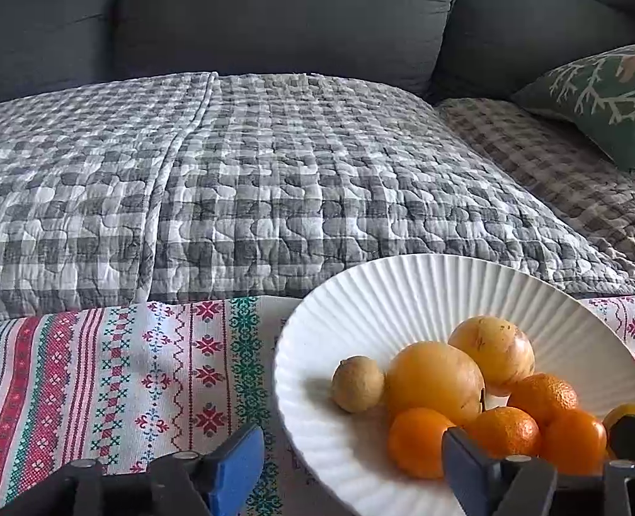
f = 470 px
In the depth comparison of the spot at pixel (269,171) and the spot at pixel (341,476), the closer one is the spot at pixel (341,476).
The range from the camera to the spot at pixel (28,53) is 643 mm.
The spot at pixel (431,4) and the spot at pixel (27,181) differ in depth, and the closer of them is the spot at pixel (27,181).
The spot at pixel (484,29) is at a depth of 718 mm.
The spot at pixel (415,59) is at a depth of 730 mm.
